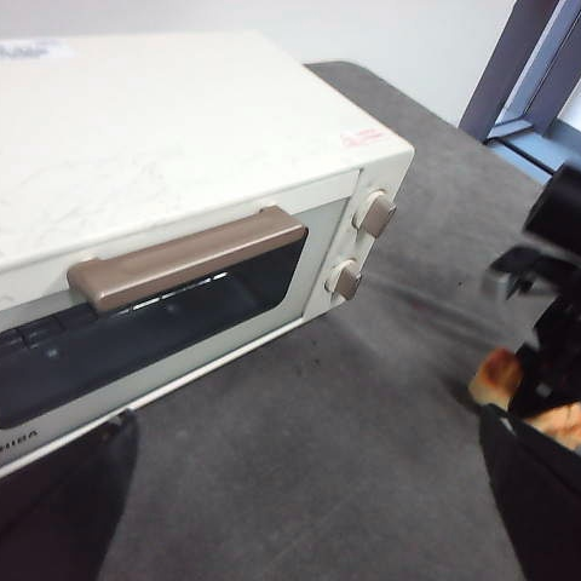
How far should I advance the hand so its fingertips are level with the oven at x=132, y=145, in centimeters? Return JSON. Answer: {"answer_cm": 22.6}
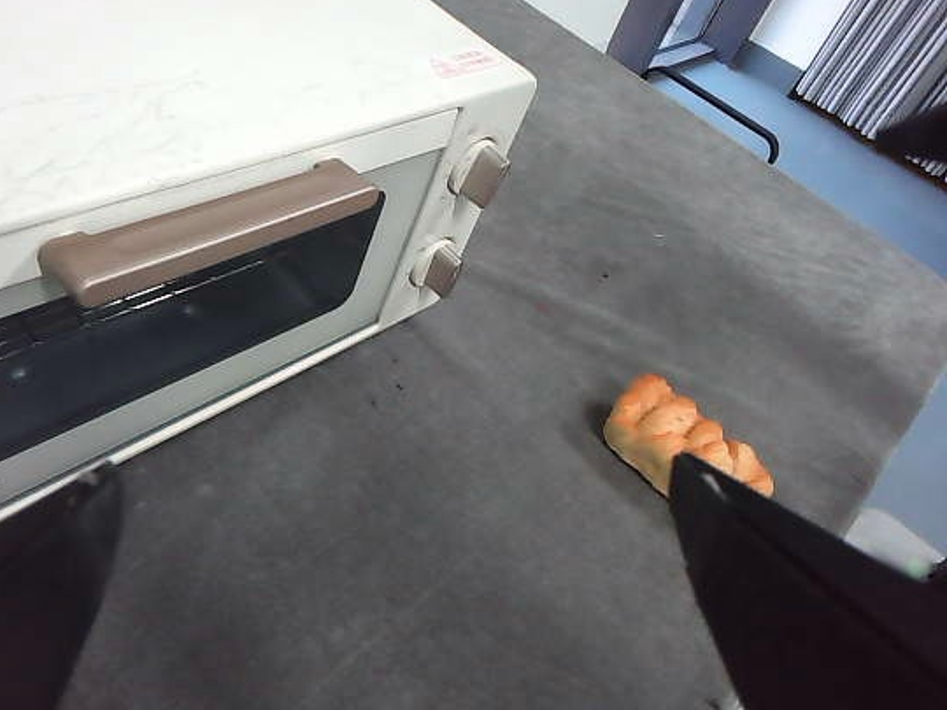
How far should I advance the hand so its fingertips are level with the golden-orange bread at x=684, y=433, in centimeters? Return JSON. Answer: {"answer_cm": 34.3}
